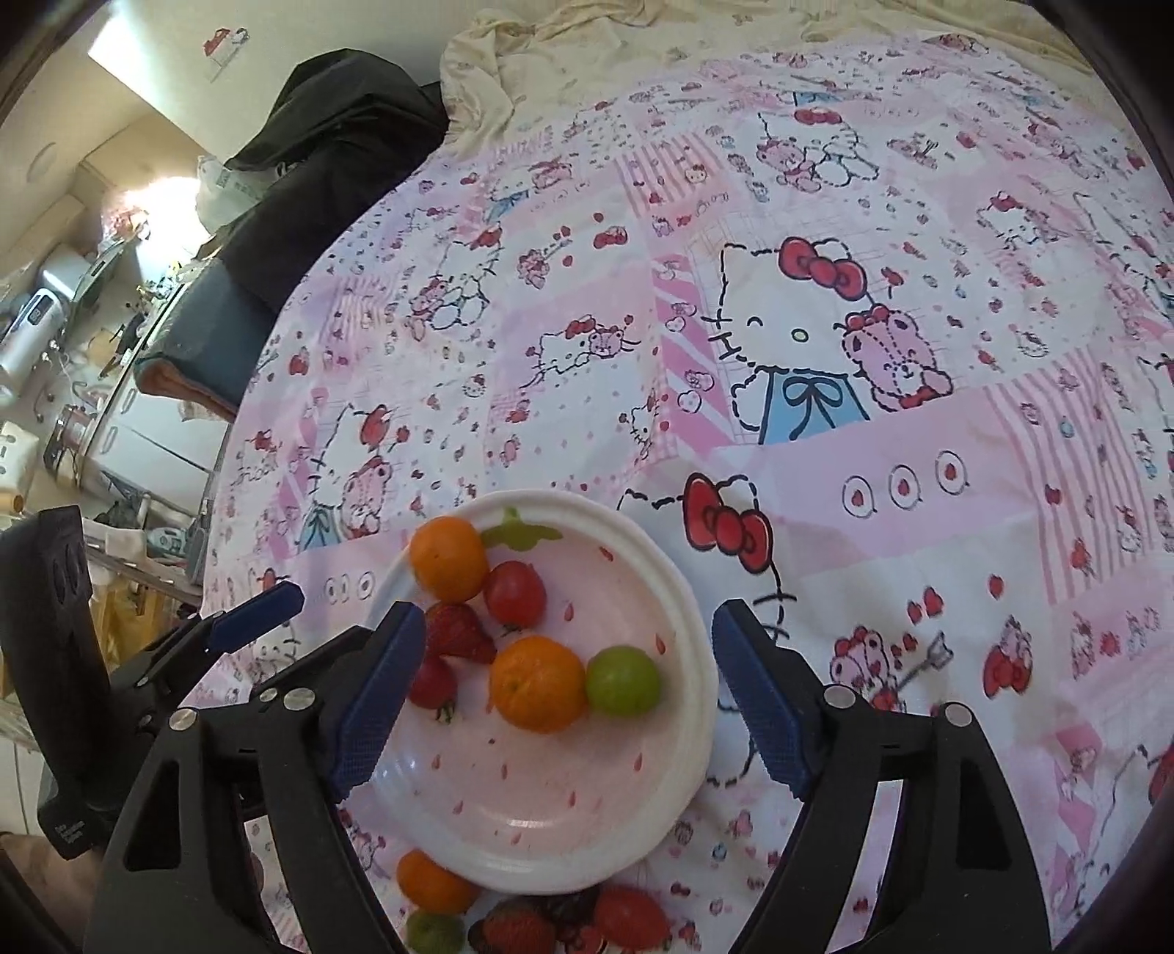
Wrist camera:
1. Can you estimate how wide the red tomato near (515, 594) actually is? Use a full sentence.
Side to side, the width of the red tomato near (515, 594) is about 0.030 meters.
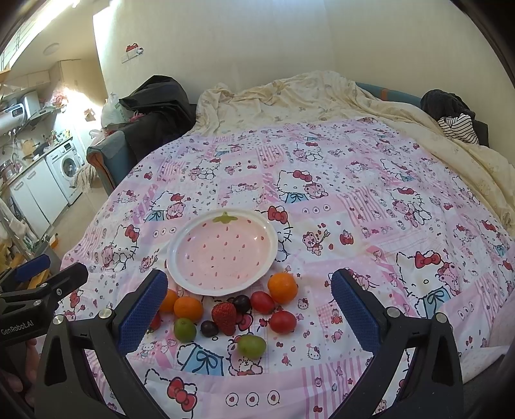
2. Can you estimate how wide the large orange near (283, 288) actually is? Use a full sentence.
Side to side, the width of the large orange near (283, 288) is about 0.038 meters.
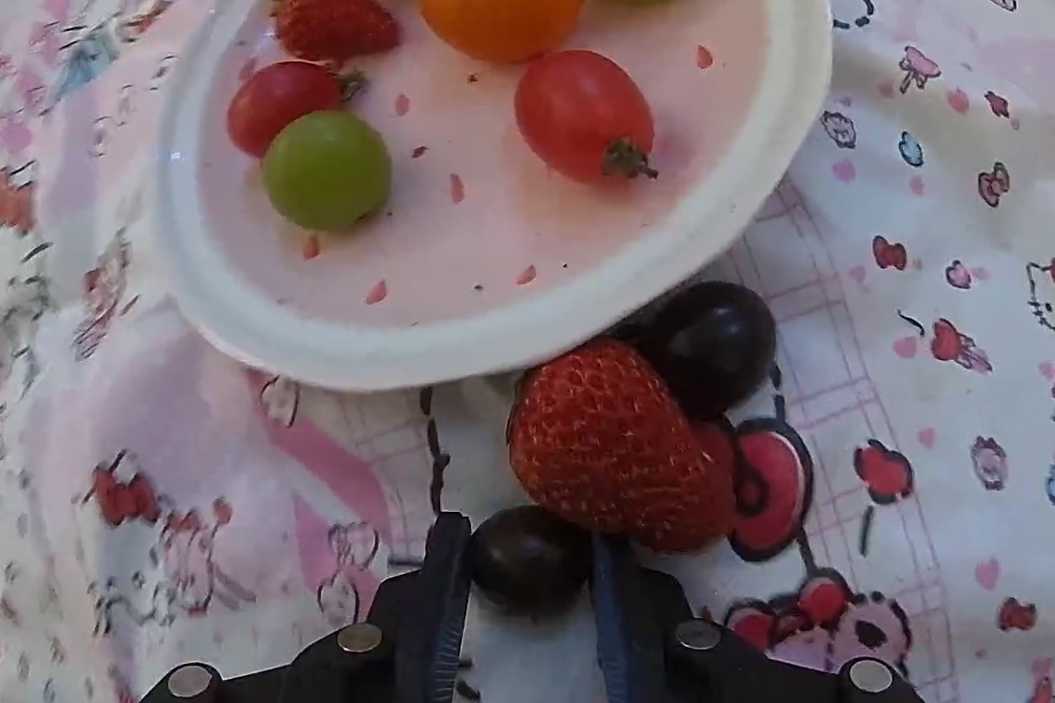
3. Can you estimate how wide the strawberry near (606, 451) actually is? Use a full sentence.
Side to side, the width of the strawberry near (606, 451) is about 0.029 meters.
